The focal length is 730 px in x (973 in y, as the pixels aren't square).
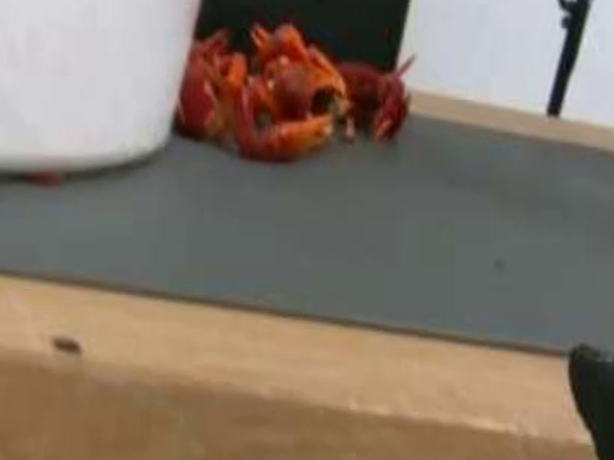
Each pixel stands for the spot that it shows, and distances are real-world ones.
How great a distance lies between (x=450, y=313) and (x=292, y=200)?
0.090 metres

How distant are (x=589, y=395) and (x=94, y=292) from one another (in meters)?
0.104

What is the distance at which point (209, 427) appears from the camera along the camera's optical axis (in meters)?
0.140

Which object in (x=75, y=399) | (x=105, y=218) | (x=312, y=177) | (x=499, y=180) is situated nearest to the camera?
(x=75, y=399)

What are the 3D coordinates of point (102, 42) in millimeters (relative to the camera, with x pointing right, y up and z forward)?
(-64, 44, 223)

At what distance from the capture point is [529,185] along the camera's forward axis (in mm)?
403

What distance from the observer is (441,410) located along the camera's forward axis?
15.1 cm

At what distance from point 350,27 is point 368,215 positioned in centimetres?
39.4

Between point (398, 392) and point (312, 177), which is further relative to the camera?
point (312, 177)

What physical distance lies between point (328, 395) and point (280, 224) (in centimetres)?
10.1

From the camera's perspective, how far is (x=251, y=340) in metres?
0.160

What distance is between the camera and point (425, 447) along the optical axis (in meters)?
0.149

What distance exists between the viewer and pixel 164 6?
0.245m

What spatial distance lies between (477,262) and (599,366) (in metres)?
0.130

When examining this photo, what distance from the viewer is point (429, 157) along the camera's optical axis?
41.5 cm

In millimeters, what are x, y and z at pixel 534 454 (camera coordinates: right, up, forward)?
(46, -35, 153)

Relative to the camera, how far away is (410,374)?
164 millimetres

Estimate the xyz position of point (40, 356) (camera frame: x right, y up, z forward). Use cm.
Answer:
(-5.1, -1.8, 13.3)

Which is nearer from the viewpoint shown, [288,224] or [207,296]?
[207,296]

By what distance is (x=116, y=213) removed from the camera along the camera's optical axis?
0.704 feet

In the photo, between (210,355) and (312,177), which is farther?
(312,177)

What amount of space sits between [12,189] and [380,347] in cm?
11.8

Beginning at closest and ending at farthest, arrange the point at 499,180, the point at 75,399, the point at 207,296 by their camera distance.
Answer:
the point at 75,399, the point at 207,296, the point at 499,180
